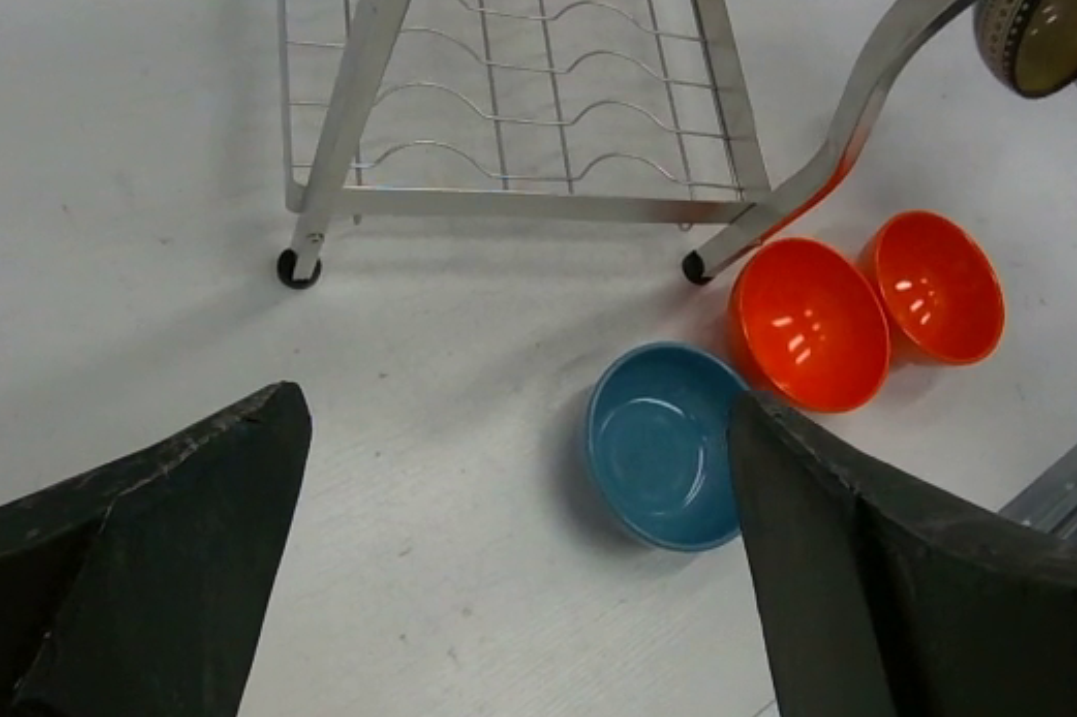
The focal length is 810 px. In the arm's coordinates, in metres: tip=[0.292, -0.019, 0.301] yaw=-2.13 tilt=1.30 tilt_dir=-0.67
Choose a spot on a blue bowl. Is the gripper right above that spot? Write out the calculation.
Blue bowl: pixel (662, 406)
Spot straight below the gripper: (323, 559)
Error right in the image ~ 0.188 m
Error up in the image ~ 0.097 m
Image right, in the arm's axes = (cos(yaw), sin(yaw)) = (cos(-2.13), sin(-2.13)) = (-0.531, -0.848)
Image up, in the arm's axes = (-sin(yaw), cos(yaw)) = (0.848, -0.531)
Move = error right * image right + error up * image up = 0.188 * (-0.531, -0.848) + 0.097 * (0.848, -0.531) = (-0.018, -0.211) m
Goal = tip + move = (0.292, -0.019) + (-0.018, -0.211) = (0.274, -0.230) m
Length of the move = sqrt((-0.018)**2 + (-0.211)**2) = 0.212 m
Lined up (within 0.02 m)? 0.212 >= 0.02, so no
